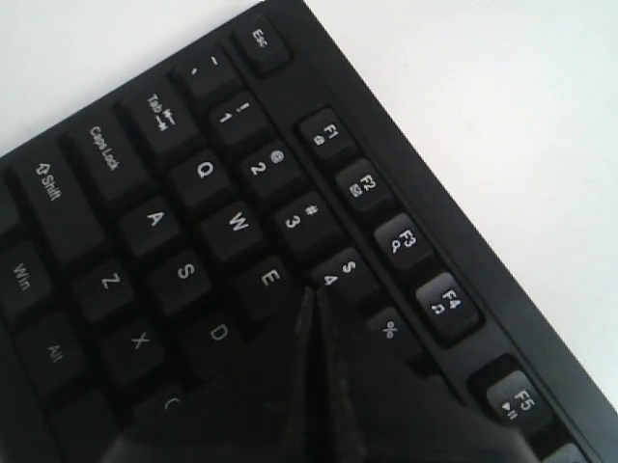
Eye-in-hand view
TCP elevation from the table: 0.021m
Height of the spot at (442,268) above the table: 0.016m
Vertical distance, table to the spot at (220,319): 0.015m
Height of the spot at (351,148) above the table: 0.016m
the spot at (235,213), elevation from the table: 0.016m
